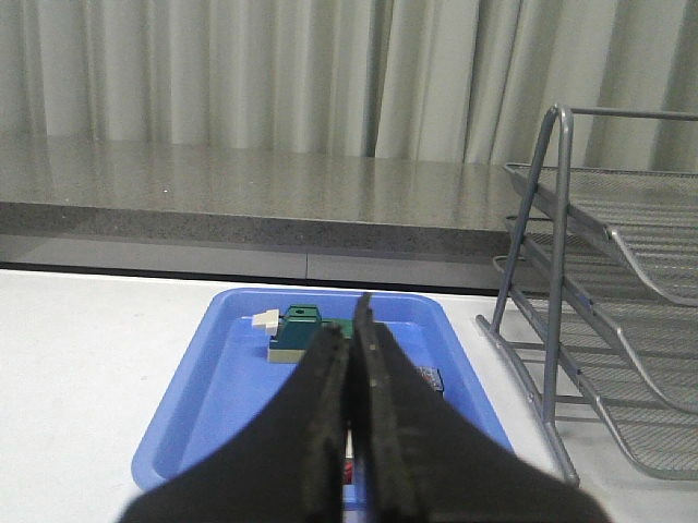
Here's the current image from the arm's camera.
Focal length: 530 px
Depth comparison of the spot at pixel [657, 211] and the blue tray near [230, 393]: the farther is the spot at pixel [657, 211].
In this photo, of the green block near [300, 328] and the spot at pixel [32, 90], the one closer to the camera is the green block near [300, 328].
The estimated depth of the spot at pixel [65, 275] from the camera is 0.72 metres.
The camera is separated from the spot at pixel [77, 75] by 1.25 metres.
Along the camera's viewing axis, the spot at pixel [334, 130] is 1.29 metres out.
